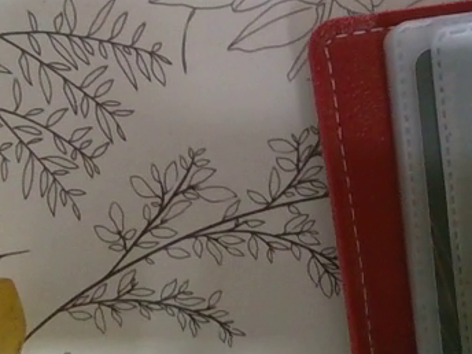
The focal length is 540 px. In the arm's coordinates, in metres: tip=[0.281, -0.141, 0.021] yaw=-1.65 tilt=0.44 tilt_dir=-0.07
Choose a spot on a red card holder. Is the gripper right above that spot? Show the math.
Red card holder: at (347, 61)
Spot straight below the gripper: (285, 280)
Offset right in the image ~ 0.011 m
Offset up in the image ~ 0.042 m
Image right, in the arm's axes = (cos(yaw), sin(yaw)) = (cos(-1.65), sin(-1.65)) = (-0.079, -0.997)
Image up, in the arm's axes = (-sin(yaw), cos(yaw)) = (0.997, -0.079)
Move = offset right * image right + offset up * image up = 0.011 * (-0.079, -0.997) + 0.042 * (0.997, -0.079) = (0.041, -0.014) m
Target = tip + move = (0.281, -0.141) + (0.041, -0.014) = (0.322, -0.155) m
Length of the move = sqrt(0.041**2 + (-0.014)**2) = 0.043 m
Lined up (within 0.02 m)? 0.043 >= 0.02, so no
